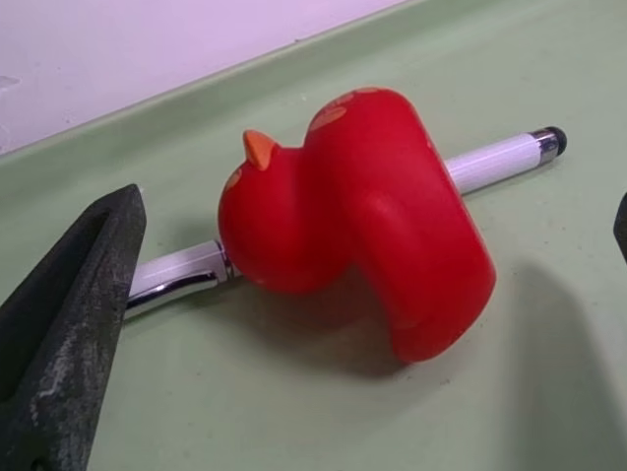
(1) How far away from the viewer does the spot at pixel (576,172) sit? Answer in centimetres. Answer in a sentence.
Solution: In camera coordinates, the spot at pixel (576,172) has a depth of 16 cm.
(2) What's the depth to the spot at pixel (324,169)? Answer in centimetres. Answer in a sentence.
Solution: Seen from the camera, the spot at pixel (324,169) lies at a depth of 11 cm.
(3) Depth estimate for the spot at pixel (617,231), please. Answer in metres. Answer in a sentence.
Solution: The spot at pixel (617,231) is at a depth of 0.12 m.
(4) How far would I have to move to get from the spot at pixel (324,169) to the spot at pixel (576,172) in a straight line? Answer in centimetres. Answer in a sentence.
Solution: Measured in 3D, the distance from the spot at pixel (324,169) to the spot at pixel (576,172) is 8 cm.
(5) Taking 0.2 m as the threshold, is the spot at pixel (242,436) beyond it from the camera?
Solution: Nope.
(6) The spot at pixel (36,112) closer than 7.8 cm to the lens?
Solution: Nope.
